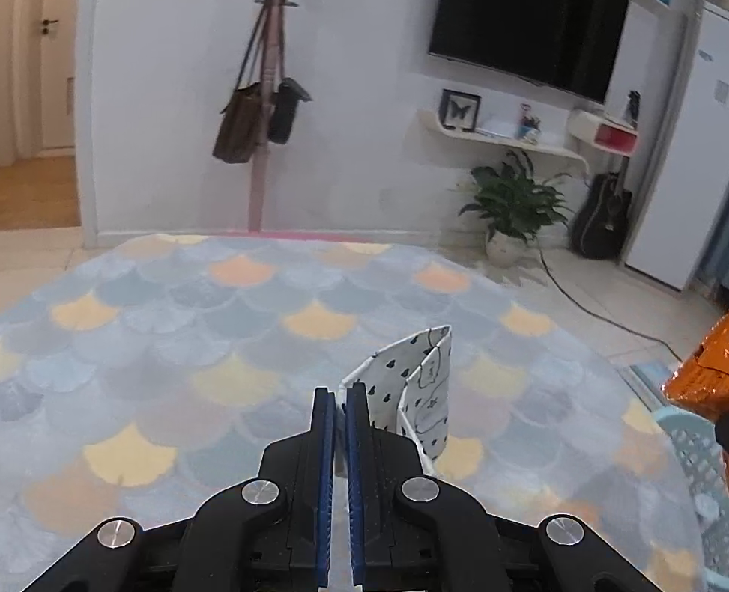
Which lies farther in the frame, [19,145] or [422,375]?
[19,145]

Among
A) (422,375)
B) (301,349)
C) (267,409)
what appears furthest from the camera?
(301,349)

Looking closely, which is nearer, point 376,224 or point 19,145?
point 376,224

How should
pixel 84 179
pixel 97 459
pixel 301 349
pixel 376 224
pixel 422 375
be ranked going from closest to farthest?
1. pixel 422 375
2. pixel 97 459
3. pixel 301 349
4. pixel 84 179
5. pixel 376 224

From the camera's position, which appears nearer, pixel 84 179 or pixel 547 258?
pixel 84 179

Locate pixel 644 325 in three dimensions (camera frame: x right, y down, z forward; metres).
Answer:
(1.376, 0.151, 1.967)

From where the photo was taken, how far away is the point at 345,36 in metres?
1.525

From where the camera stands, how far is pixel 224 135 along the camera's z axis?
4.363 ft

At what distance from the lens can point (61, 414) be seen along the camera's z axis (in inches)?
9.66

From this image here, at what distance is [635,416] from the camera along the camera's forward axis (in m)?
0.334

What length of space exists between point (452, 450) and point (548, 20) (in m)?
2.030

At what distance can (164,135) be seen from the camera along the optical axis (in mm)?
1513

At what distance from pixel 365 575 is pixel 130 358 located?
288 millimetres

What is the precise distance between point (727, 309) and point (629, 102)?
1463 millimetres

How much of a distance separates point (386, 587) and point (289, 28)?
5.671ft

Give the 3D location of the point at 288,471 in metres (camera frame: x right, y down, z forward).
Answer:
(-0.015, 0.035, 0.087)

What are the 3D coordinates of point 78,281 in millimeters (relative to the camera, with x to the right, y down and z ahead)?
(-253, -12, 354)

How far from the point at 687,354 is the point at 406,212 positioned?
154.4 centimetres

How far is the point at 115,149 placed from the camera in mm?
1481

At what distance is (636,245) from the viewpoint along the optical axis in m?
2.388

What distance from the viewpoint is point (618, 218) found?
241.8cm

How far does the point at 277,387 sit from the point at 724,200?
278.7 cm

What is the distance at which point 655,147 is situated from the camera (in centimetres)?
226.3
